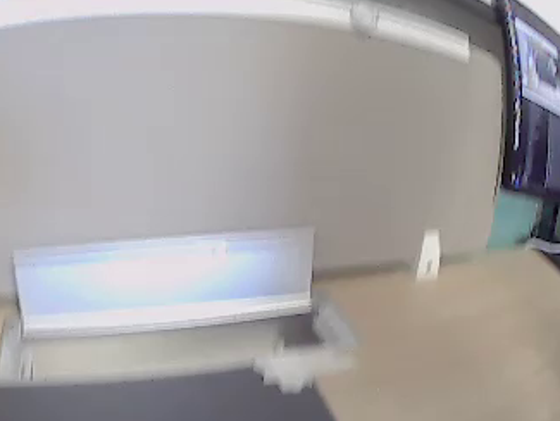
| far object pixel (242,190) vs pixel (383,261) | pixel (383,261) |
| far object pixel (407,145) vs pixel (123,168) | pixel (407,145) |
| far object pixel (305,397) vs pixel (357,273) | pixel (357,273) |
| viewer distance to pixel (274,313) | 21.2 in |
